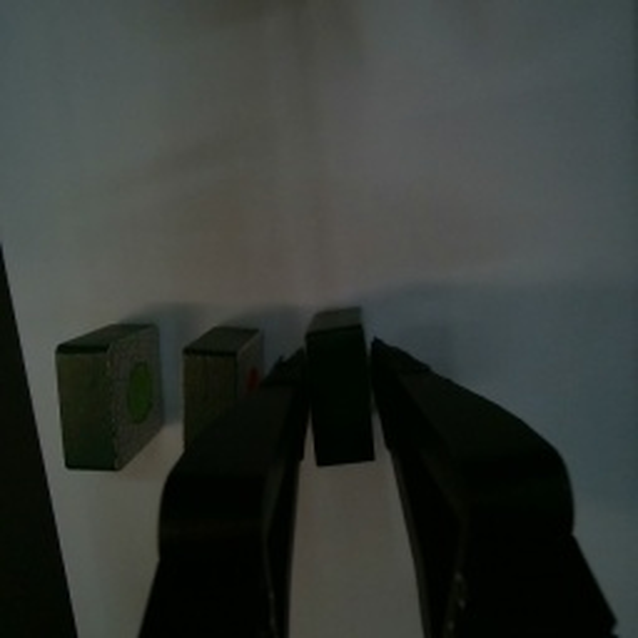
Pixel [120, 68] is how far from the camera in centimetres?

Measured from the camera, pixel [120, 68] is 16.6 cm away.

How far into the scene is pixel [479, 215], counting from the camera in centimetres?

The depth at pixel [479, 215] is 15.7 cm.

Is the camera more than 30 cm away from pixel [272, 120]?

no

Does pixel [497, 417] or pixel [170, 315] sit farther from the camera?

For pixel [497, 417] versus pixel [170, 315], the deeper object is pixel [170, 315].

